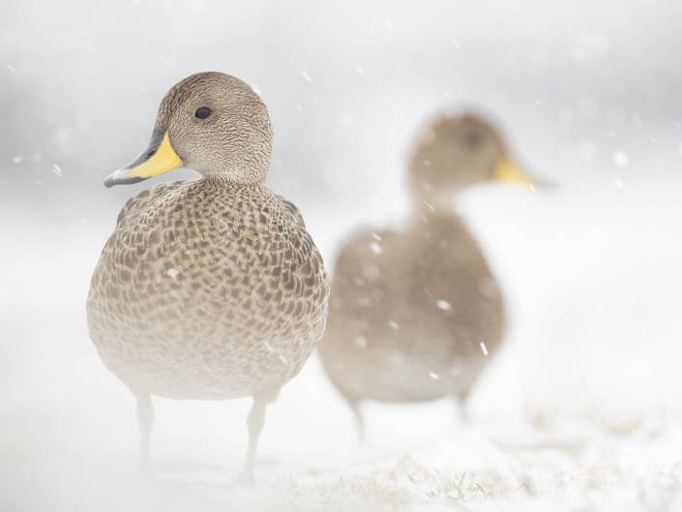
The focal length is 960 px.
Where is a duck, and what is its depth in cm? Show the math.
Location: (208, 263)
Edges: (211, 72), (237, 481)
Size in pixels = sqrt((237 - 211)^2 + (481 - 72)^2) = 410 px
True size ≈ 22.5 cm
Depth = focal length * true size / size in pixels = 960 * 22.5 / 410 = 52.7 cm
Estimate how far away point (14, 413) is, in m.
0.597
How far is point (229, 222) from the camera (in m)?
0.525
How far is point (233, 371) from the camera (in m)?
0.530
